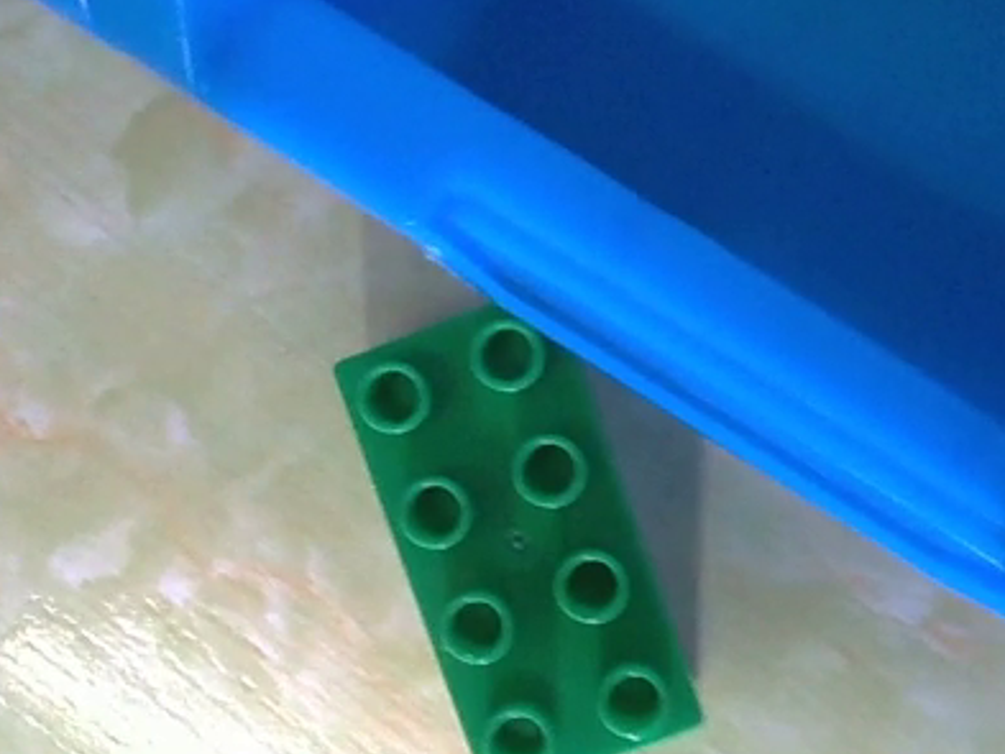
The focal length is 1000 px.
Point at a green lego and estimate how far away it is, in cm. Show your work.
Location: (474, 417)
Opposite edges: (410, 581), (625, 505)
Size in pixels = sqrt((625 - 410)^2 + (581 - 505)^2) = 228 px
Real size ≈ 3.1 cm
Distance from the camera = focal length * real size / size in pixels = 1000 * 3.1 / 228 = 13.6 cm
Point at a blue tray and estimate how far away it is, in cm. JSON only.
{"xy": [996, 213], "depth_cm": 14.9}
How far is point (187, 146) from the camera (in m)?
0.156
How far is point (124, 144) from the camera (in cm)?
15.6
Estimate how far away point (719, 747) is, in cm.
15.3
